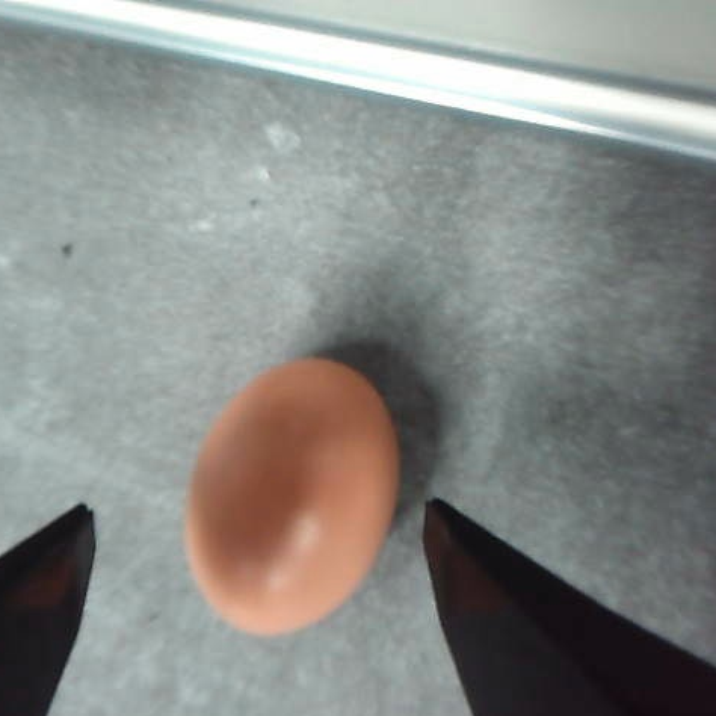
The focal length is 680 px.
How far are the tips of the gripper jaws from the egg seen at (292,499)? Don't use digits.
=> One centimetre.
